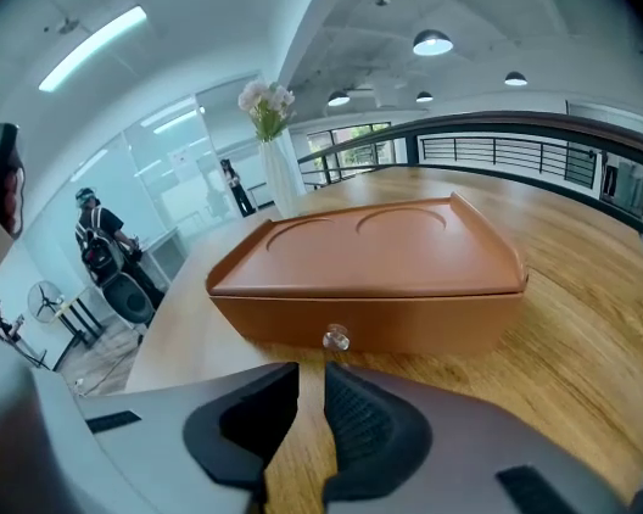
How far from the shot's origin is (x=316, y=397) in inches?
4.62

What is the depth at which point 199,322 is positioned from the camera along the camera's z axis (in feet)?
0.75

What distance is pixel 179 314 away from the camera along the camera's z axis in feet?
0.84

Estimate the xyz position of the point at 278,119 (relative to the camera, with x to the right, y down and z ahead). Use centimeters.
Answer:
(-10.2, -34.0, 39.3)

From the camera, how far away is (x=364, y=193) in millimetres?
581

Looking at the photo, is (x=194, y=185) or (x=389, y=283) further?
(x=194, y=185)

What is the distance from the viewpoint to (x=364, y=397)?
2.63 inches

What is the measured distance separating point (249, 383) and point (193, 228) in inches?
120.16

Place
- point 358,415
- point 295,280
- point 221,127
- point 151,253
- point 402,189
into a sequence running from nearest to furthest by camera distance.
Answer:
point 358,415
point 295,280
point 402,189
point 151,253
point 221,127

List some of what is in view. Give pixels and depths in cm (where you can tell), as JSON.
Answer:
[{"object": "box", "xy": [367, 269], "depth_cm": 12.5}, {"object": "small clear knob", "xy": [336, 339]}]

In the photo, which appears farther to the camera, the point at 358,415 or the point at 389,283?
the point at 389,283

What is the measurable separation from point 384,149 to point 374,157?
440mm

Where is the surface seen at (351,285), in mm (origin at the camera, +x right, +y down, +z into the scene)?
(19, 18, 115)

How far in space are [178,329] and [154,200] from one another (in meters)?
3.00

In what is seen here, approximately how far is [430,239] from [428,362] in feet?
0.31

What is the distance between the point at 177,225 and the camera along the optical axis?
2285mm

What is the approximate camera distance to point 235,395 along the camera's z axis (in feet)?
0.19

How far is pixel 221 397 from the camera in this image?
0.05m
